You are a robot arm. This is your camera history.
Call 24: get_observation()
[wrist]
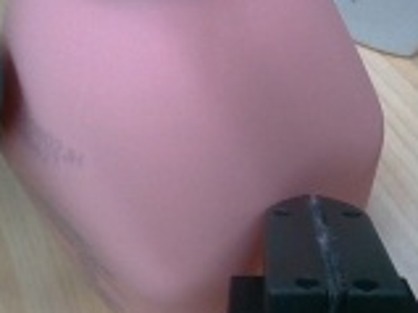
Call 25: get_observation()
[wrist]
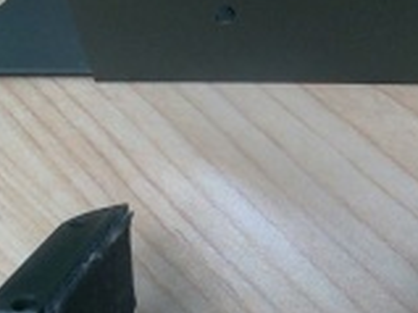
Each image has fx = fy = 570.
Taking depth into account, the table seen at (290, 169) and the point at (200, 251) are 3 cm apart.
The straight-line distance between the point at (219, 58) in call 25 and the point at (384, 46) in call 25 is 4 cm.
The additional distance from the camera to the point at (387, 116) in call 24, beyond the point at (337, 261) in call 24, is 12 cm.
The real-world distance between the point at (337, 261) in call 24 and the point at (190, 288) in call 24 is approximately 3 cm.
